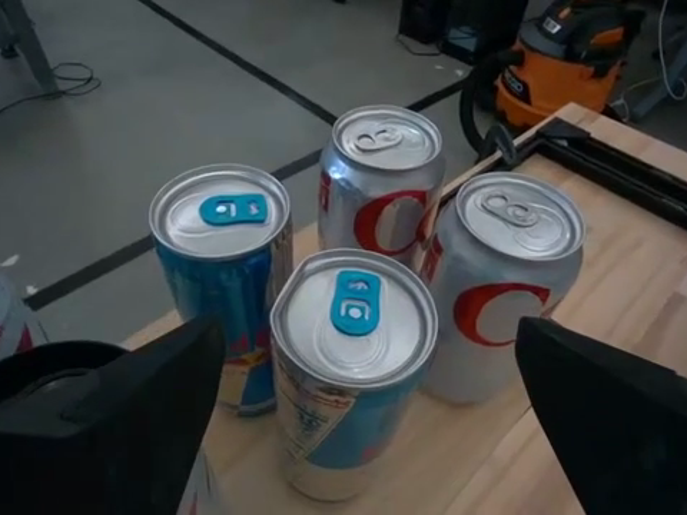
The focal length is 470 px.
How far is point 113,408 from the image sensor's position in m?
0.063

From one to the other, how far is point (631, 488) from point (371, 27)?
2.892 metres

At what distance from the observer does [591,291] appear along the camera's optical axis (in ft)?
1.593

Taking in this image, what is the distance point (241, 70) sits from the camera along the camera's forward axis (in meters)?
2.243

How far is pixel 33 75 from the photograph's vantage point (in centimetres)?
204.9

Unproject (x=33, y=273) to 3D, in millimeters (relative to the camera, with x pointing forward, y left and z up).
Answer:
(1405, 957, -51)

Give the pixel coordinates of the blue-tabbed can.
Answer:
(348,375)

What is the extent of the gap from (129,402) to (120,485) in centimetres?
1.2

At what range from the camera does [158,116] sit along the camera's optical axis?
1.957 meters

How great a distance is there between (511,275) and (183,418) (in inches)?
5.52

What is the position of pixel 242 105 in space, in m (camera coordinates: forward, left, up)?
(2.059, 0.450, 0.678)

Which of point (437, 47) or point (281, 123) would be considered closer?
point (281, 123)

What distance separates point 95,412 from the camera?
61mm

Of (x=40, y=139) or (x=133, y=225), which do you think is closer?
(x=133, y=225)

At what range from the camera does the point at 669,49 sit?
2.528 metres

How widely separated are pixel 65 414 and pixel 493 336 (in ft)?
0.631

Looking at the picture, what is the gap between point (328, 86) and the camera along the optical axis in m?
2.239

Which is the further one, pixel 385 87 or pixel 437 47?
pixel 437 47
